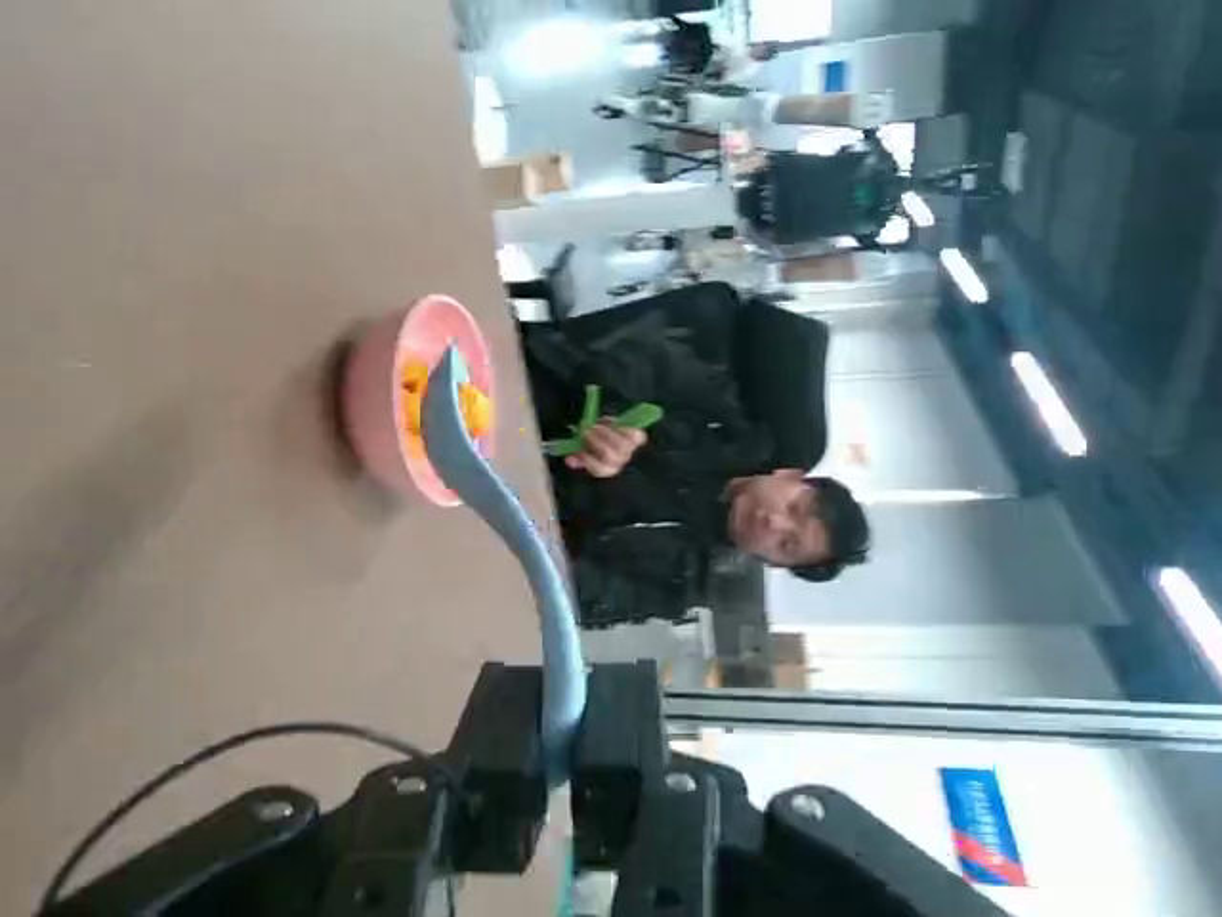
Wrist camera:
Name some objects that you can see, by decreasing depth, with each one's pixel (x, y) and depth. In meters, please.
1. blue red poster: [986, 847], 3.309 m
2. cardboard box: [787, 648], 3.165 m
3. cardboard box: [831, 266], 2.219 m
4. cardboard box: [518, 182], 2.155 m
5. black office chair: [797, 197], 2.072 m
6. black office chair: [776, 356], 1.521 m
7. pink bowl: [373, 392], 0.416 m

